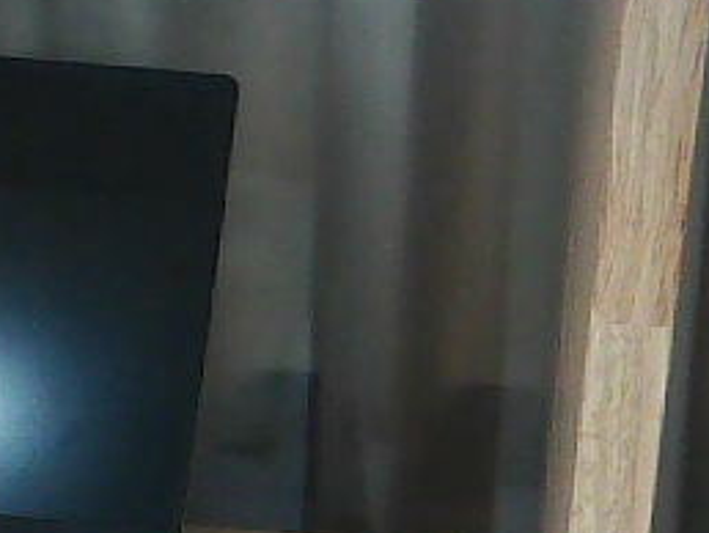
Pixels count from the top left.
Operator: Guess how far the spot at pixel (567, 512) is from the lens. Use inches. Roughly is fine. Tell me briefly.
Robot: Roughly 12 in.
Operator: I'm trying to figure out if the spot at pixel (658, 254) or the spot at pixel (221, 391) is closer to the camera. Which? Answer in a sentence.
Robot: It's the spot at pixel (658, 254).
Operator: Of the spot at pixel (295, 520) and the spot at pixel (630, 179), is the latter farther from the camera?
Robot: no
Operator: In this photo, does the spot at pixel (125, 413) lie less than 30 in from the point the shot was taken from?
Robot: yes
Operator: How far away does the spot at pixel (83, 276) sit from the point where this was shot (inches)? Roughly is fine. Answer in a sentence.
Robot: I'd estimate 23 in.
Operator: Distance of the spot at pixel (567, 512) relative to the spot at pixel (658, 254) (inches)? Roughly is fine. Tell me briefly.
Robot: Best guess: 3 in.
